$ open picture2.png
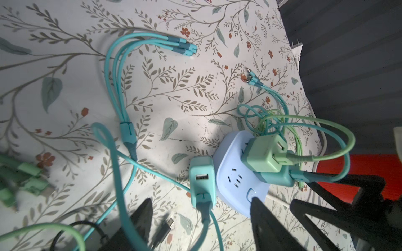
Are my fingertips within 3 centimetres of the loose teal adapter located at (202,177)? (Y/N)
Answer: N
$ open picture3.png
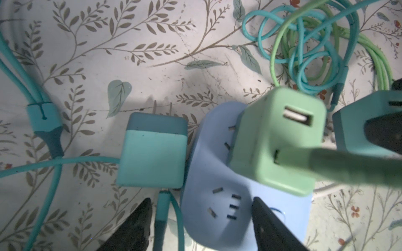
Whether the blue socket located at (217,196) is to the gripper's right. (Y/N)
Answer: Y
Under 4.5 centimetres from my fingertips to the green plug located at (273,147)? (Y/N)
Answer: N
